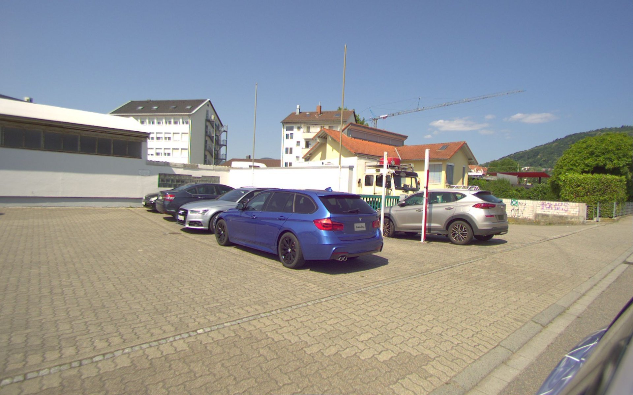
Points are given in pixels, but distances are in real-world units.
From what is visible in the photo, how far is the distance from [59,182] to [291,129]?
5003 centimetres

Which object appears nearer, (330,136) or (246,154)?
(330,136)

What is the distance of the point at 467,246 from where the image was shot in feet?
28.6

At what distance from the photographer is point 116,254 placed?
6.38m

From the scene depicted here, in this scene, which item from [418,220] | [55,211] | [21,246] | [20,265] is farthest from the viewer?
[55,211]

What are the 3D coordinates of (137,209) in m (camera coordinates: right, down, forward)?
(-8.08, 0.72, 15.15)

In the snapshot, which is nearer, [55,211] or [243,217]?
[243,217]

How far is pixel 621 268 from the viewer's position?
6.94 meters

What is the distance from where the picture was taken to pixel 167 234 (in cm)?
955

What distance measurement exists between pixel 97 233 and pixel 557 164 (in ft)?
111

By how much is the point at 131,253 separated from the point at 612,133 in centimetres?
3001

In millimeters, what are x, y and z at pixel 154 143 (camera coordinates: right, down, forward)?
(-32791, -10068, 67855)

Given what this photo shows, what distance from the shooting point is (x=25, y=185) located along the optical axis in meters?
13.4

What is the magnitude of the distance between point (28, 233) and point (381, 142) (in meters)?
40.4

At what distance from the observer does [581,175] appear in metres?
21.3

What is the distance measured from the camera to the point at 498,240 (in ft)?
33.5

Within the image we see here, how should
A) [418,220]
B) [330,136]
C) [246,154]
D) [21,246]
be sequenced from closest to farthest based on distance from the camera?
[21,246]
[418,220]
[330,136]
[246,154]

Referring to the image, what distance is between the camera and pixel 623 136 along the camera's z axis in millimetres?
22190

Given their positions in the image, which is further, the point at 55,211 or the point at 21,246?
the point at 55,211

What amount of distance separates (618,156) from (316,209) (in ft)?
83.8

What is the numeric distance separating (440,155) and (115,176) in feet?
108

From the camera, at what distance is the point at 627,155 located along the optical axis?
21.2 m

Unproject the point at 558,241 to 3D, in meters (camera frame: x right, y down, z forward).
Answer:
(7.78, 1.44, 10.33)
